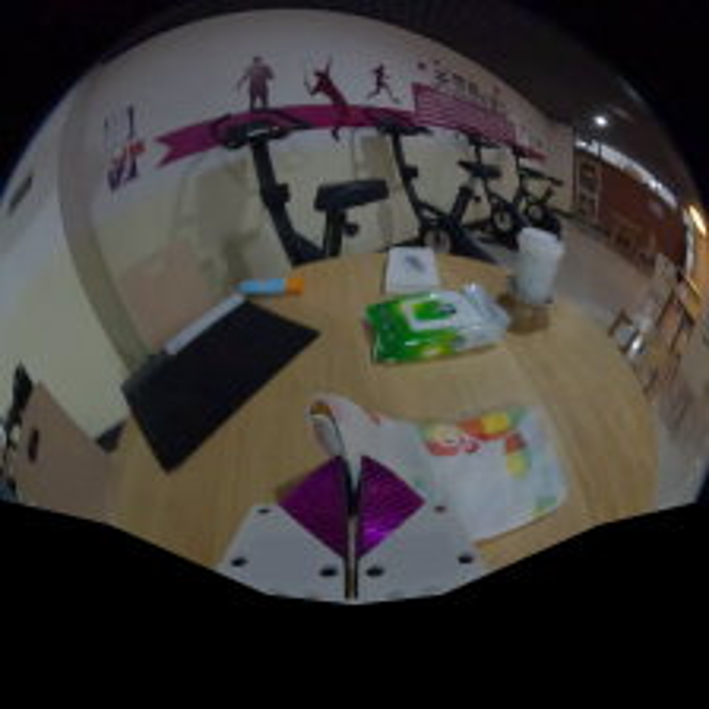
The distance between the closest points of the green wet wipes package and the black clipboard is 7.9 cm.
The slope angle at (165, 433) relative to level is 3°.
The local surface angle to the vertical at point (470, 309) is 86°.
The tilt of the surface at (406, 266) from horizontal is 2°.
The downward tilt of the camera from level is 42°.
